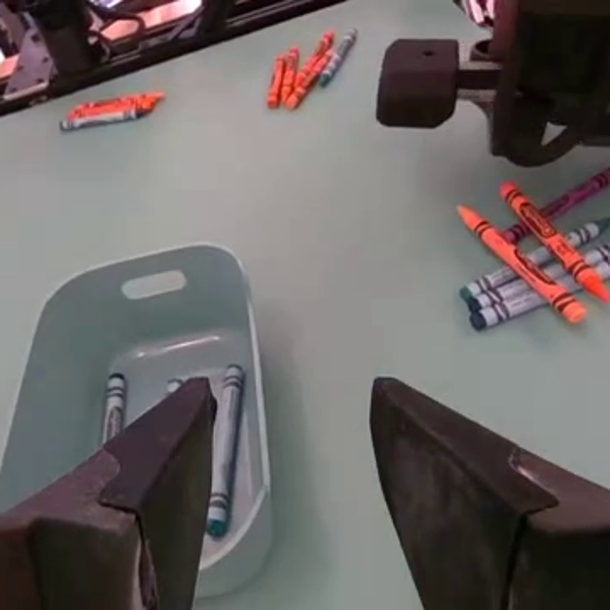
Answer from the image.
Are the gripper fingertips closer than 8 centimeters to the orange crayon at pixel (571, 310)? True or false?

False

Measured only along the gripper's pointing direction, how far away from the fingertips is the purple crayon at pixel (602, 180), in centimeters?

Roughly 22.0 centimeters ahead of the tips.

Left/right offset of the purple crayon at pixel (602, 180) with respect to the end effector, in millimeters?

It comes to 194 millimeters right.

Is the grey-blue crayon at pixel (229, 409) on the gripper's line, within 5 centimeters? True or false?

False

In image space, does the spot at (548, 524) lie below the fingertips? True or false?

True.

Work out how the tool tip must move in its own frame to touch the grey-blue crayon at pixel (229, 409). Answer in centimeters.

Go 1.6 centimeters left, 7.9 centimeters down and 13.5 centimeters forward.

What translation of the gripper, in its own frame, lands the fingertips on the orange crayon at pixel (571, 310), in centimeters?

The fingertips will meet the orange crayon at pixel (571, 310) after a gripper-frame move of 14.2 centimeters right, 3.1 centimeters down and 14.1 centimeters forward.

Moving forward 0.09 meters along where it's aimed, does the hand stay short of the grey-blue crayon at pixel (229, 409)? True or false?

True

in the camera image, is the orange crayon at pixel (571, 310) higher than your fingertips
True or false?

True.

